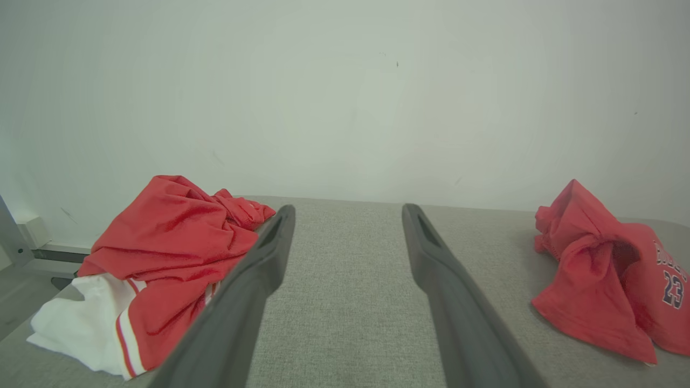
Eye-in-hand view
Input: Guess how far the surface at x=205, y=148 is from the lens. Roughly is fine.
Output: 618 mm
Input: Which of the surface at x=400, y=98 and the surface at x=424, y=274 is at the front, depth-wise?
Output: the surface at x=424, y=274
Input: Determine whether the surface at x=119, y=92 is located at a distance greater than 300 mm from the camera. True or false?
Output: true
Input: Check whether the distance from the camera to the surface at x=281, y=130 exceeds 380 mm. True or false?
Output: true
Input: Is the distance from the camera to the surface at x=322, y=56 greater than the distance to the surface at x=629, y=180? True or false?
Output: false
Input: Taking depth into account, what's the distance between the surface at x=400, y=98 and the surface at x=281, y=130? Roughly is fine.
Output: 280 mm
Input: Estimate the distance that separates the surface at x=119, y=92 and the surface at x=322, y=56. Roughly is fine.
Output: 473 mm
